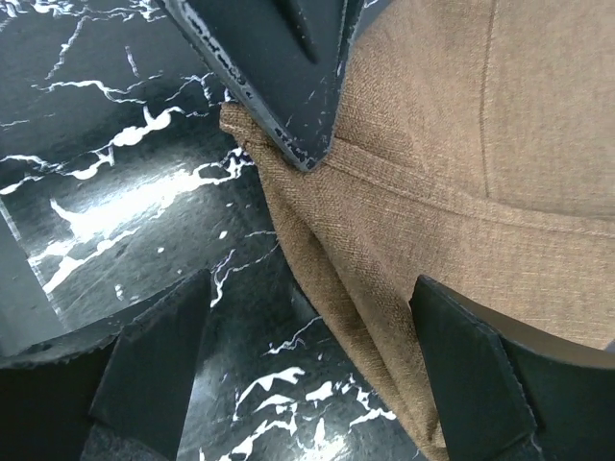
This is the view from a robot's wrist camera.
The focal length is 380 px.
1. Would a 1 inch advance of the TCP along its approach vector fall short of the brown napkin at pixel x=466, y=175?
Yes.
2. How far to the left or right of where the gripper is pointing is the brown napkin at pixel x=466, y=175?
3.4 inches to the right.
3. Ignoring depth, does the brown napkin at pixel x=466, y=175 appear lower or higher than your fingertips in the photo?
Higher.
